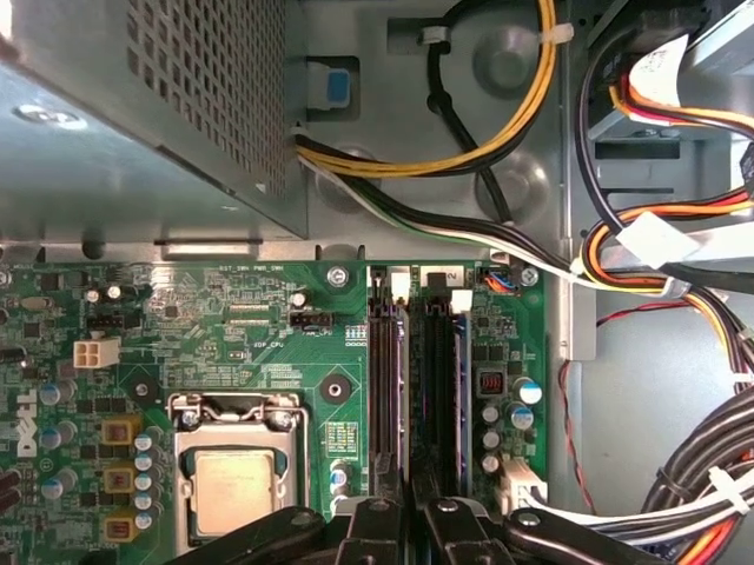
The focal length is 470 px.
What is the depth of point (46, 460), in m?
0.18
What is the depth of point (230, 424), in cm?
17.5
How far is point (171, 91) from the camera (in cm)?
6.8
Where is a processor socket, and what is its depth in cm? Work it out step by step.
Location: (237, 487)
Endpoints: (175, 474), (308, 466)
Apparent span = sqrt((308 - 175)^2 + (474 - 466)^2) = 133 px
True span: about 5.0 cm
Distance from the camera = focal length * true span / apparent span = 470 * 5.0 / 133 = 17.7 cm
